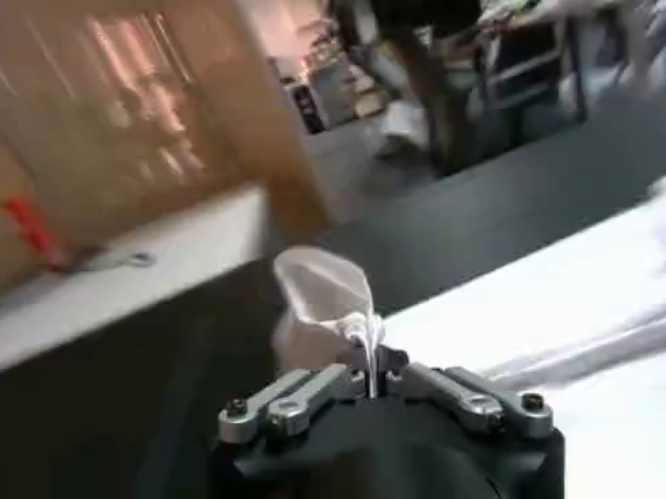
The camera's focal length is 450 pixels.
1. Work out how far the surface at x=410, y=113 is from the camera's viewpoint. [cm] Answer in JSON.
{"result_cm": 371.1}
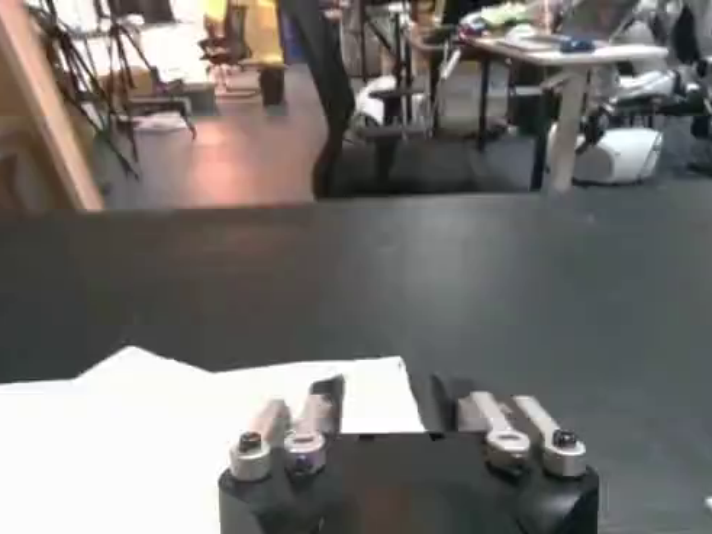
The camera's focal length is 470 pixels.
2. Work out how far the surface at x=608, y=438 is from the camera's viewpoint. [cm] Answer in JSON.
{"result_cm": 22.6}
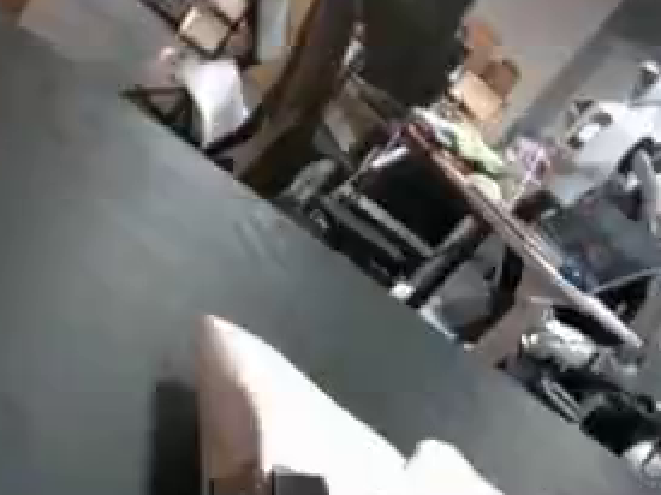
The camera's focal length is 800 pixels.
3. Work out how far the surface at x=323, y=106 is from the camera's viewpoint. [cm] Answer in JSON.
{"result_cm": 173.2}
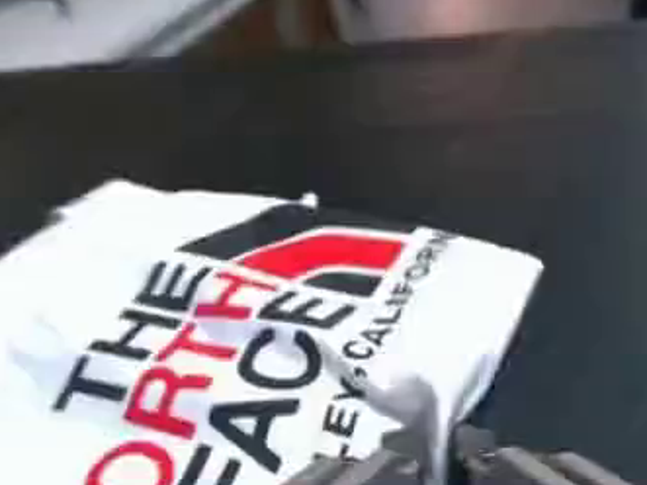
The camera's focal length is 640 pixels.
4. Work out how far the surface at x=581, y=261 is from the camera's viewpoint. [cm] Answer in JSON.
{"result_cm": 29.7}
